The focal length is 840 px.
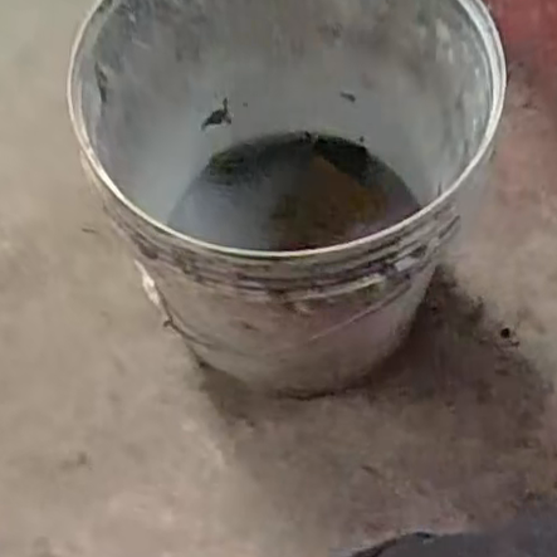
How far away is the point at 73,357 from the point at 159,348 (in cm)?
8.9

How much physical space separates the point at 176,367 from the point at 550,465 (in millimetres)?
360

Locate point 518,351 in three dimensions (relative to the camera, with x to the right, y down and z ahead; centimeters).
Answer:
(23.9, 7.2, 83.2)

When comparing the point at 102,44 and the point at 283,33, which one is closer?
the point at 102,44

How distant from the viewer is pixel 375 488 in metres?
0.754

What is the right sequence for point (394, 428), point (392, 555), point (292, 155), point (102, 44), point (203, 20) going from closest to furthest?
point (392, 555) → point (102, 44) → point (203, 20) → point (394, 428) → point (292, 155)

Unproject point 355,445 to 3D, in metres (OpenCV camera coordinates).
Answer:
(0.071, 0.153, 0.775)

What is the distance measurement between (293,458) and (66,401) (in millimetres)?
232

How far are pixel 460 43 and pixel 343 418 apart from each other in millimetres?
356

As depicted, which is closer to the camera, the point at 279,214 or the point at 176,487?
the point at 176,487

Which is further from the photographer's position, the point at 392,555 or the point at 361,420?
the point at 361,420

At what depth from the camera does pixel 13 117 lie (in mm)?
994

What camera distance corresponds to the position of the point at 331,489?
2.475 ft

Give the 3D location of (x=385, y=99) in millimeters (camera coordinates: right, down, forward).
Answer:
(101, -169, 789)

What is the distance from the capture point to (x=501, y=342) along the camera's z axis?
83.5 cm

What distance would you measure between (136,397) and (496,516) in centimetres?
34.8

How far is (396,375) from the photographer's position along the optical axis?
2.663ft

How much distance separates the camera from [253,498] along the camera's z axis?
0.755 m

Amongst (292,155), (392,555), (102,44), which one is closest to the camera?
(392,555)

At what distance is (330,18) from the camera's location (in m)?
0.740

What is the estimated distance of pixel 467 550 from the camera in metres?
0.474

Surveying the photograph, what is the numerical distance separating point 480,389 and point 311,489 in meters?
0.191

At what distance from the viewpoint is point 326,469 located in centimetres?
76.5
